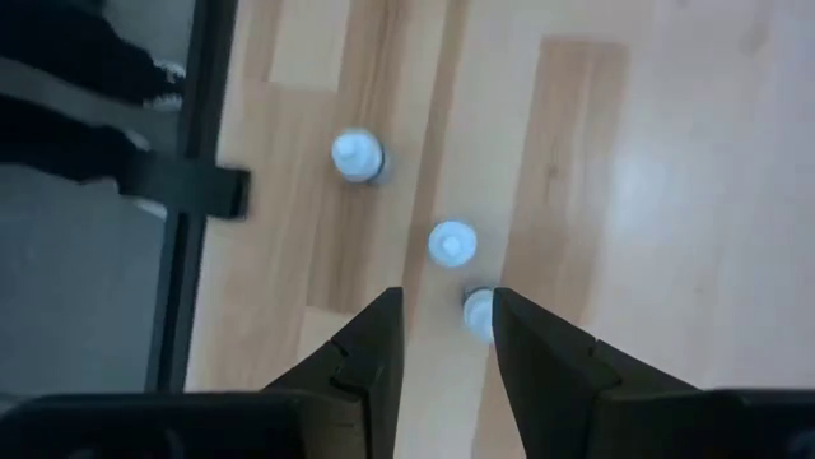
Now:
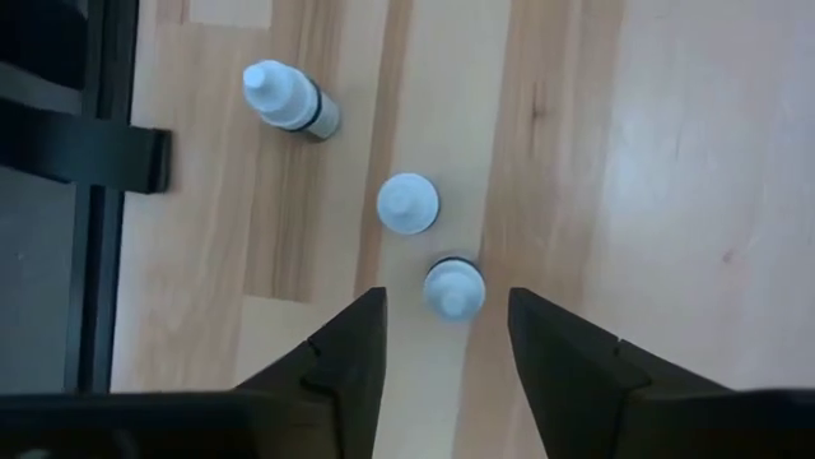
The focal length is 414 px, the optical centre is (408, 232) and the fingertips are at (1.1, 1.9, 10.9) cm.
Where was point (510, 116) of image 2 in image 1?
[529, 171]
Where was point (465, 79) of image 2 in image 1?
[495, 141]
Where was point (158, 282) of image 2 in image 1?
[231, 292]
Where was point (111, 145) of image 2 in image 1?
[202, 182]
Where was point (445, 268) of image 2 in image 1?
[477, 296]
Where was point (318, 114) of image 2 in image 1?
[382, 168]
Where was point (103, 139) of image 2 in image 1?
[196, 177]
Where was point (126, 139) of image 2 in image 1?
[215, 178]
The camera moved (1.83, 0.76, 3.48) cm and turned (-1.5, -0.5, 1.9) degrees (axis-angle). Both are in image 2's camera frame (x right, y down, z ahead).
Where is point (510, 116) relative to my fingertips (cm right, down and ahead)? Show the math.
In image 1: (529, 171)
Lens distortion: small
With the camera's turn undone = (529, 171) rotated by (1.5, 0.5, -1.9) degrees = (531, 156)
Disparity in y = 156 - 116 = 40 px
Pixels from centre = 156 - 232 = -76 px
Depth = (focal length · move down - pixels from centre · move ahead) / disparity = (414 · 0.76 - (-76) · 3.48) / 40 = (314.64 - (-264.48)) / 40 = 579.12 / 40 = 14.5 cm
Right of the camera = (x - centre x) · depth / focal length = (510 - 408) · 14.5 / 414 = 3.6 cm
Down from the camera = (y - centre y) · depth / focal length = (116 - 232) · 14.5 / 414 = -4.1 cm
Offset = (right, down, depth) - fingertips = (3.6, -4.1, 14.5) - (1.1, 1.9, 10.9) = (2.5, -6.0, 3.6) cm
Between the fingers? no
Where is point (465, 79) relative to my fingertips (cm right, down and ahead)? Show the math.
In image 1: (495, 141)
Lens distortion: small
With the camera's turn undone = (495, 141) rotated by (1.5, 0.5, -1.9) degrees = (496, 126)
Disparity in y = 126 - 79 = 47 px
Pixels from centre = 126 - 232 = -106 px
Depth = (focal length · move down - pixels from centre · move ahead) / disparity = (414 · 0.76 - (-106) · 3.48) / 47 = (314.64 - (-368.88)) / 47 = 683.52 / 47 = 14.5 cm
Right of the camera = (x - centre x) · depth / focal length = (465 - 408) · 14.5 / 414 = 2.0 cm
Down from the camera = (y - centre y) · depth / focal length = (79 - 232) · 14.5 / 414 = -5.4 cm
Offset = (right, down, depth) - fingertips = (2.0, -5.4, 14.5) - (1.1, 1.9, 10.9) = (0.9, -7.3, 3.6) cm
Between the fingers? no
